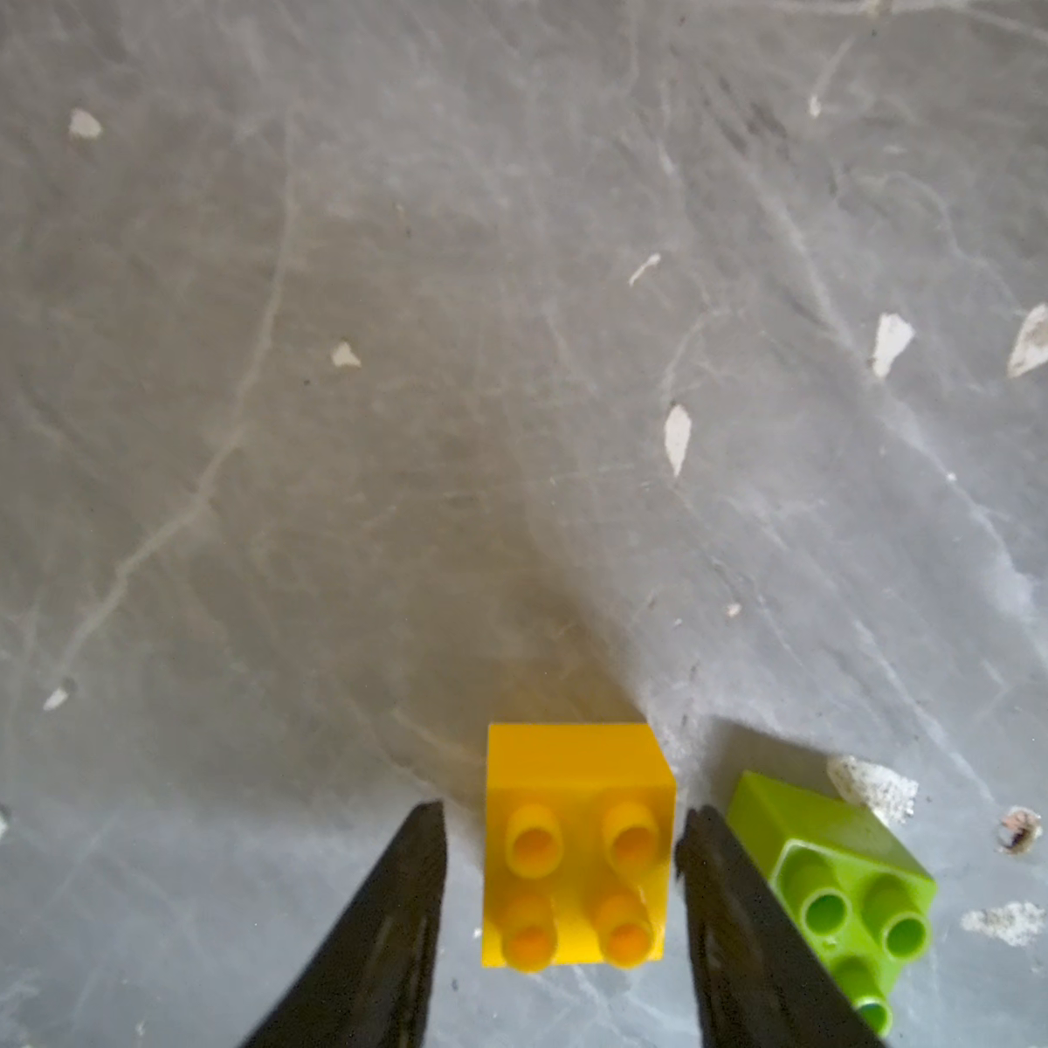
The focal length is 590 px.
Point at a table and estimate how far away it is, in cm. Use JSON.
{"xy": [256, 363], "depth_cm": 9.9}
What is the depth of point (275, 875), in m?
0.113
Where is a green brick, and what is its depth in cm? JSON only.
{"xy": [837, 872], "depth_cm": 10.2}
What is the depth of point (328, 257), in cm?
9.8
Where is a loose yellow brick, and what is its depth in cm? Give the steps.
Pixel: (575, 844)
Edge pixels: (484, 845), (671, 850)
Span in the image = √((671 − 484)² + (850 − 845)²) = 187 px
Real span ≈ 3.0 cm
Distance = focal length × real span ÷ span in the image = 590 × 3.0 ÷ 187 = 9.5 cm
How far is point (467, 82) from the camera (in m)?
0.096
